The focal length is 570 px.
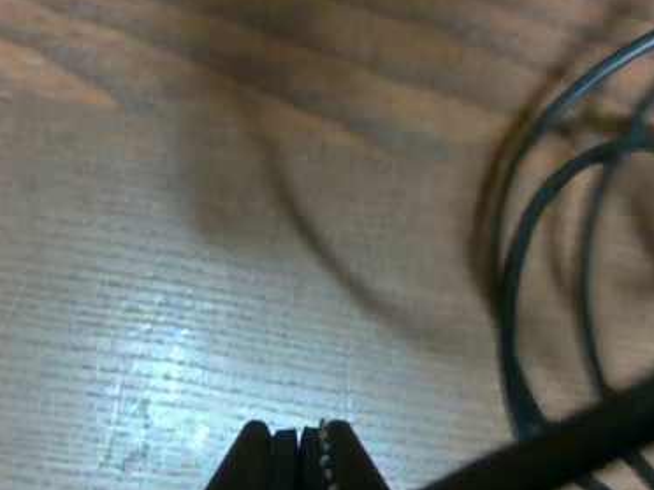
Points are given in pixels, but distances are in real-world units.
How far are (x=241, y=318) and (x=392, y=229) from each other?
0.06m

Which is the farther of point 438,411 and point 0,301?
point 438,411

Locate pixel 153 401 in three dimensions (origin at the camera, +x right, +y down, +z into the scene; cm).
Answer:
(-5.5, 5.0, 17.9)

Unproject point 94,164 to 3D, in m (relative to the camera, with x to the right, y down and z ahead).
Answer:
(-0.069, -0.024, 0.165)

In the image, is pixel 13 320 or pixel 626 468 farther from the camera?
pixel 626 468

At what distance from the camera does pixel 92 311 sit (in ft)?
0.56

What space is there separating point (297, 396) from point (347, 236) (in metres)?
0.05

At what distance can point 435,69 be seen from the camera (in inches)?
6.74

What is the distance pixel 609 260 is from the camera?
0.615 feet

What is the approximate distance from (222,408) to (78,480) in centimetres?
5.3

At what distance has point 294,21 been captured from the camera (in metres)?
0.17

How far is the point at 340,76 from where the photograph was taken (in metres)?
0.17

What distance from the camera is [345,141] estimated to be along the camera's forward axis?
172 millimetres

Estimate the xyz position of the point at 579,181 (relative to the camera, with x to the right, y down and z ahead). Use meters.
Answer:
(0.078, -0.020, 0.182)

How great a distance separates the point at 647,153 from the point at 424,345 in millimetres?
92

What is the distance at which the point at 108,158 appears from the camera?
0.17m

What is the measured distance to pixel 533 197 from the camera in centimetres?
18.1

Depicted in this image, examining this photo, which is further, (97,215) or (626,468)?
(626,468)

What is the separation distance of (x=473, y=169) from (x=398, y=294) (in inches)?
1.77

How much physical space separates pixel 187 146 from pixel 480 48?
0.300 ft

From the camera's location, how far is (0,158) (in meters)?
0.16
